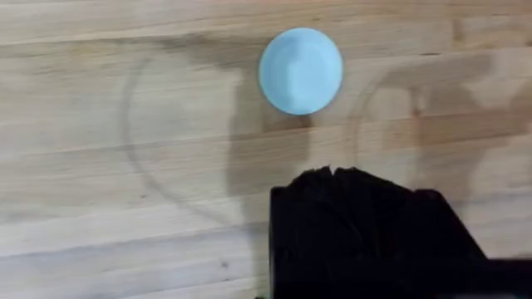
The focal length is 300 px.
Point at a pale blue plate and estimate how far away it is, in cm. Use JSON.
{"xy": [300, 71], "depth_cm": 41.7}
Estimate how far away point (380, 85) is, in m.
0.439
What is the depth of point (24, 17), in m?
0.371
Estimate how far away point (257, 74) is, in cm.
41.6
